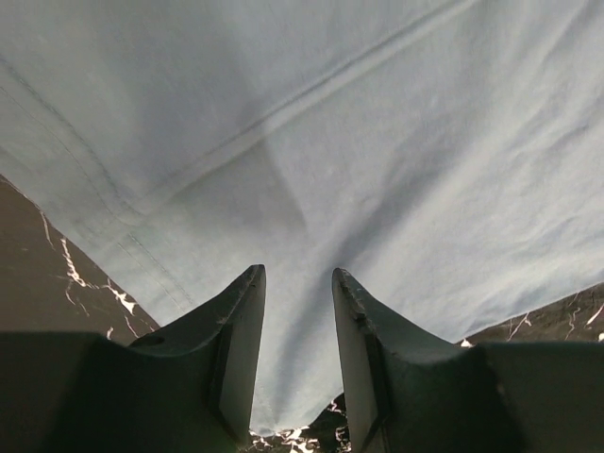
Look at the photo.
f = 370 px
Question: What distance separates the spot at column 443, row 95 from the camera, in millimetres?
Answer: Depth: 151 millimetres.

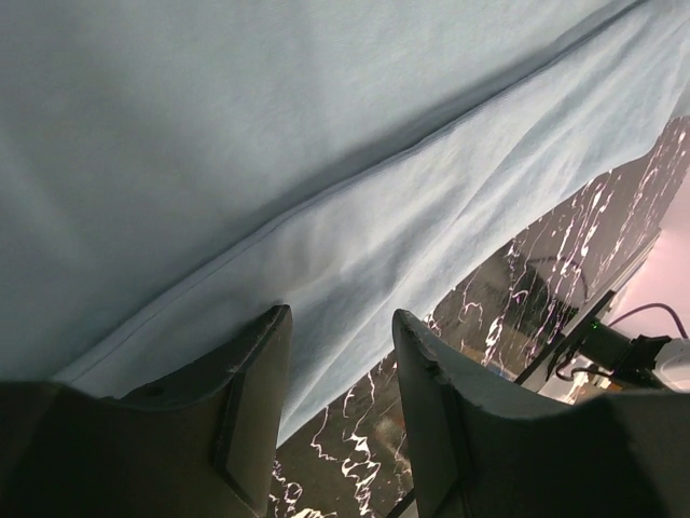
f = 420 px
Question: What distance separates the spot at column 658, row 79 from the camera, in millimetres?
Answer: Depth: 295 millimetres.

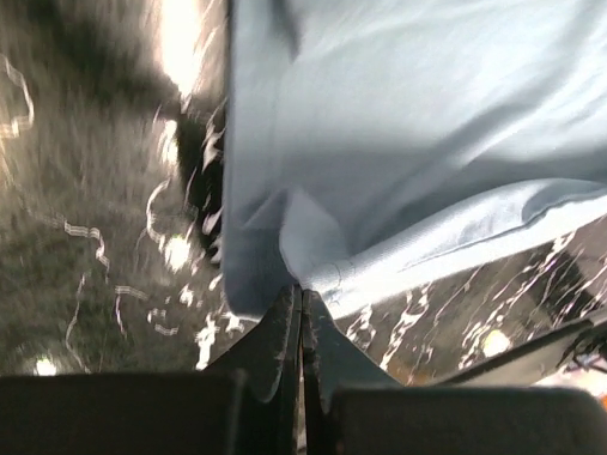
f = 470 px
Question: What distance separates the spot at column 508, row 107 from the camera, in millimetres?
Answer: Depth: 245 millimetres.

